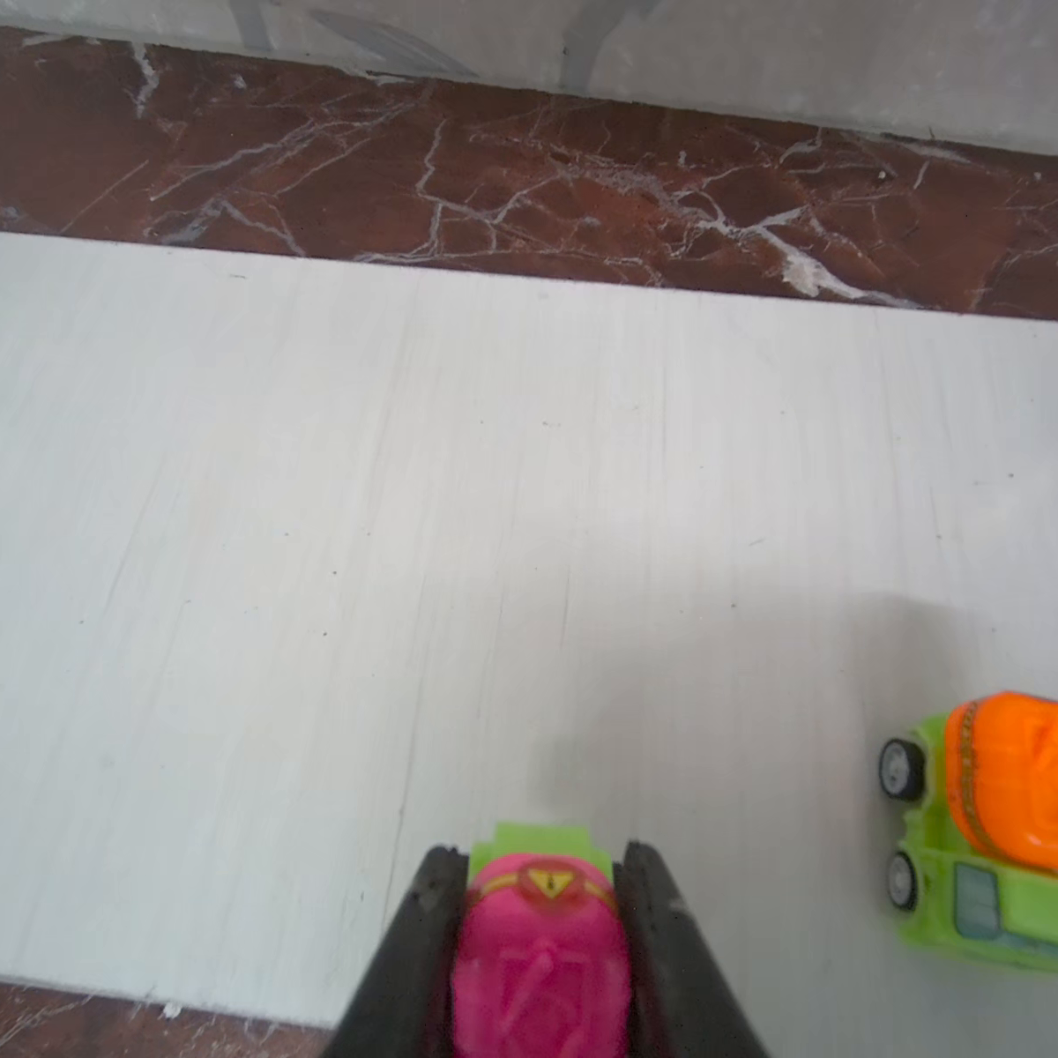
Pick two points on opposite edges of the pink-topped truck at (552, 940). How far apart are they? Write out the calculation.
True span ≈ 2.0 cm
Endpoints: (459, 940), (625, 940)
Span in pixels = 625 - 459 = 166 px
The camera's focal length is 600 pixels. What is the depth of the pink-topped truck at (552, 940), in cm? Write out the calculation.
Distance from the camera = focal length · true span / span in pixels = 600 · 2.0 / 166 = 7.2 cm
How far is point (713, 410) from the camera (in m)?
0.183
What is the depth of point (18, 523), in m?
0.171
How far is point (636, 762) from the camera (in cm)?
14.6
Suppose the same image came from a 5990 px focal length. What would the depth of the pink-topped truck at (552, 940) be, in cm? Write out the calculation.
Distance from the camera = focal length · true span / span in pixels = 5990 · 2.0 / 166 = 72.2 cm
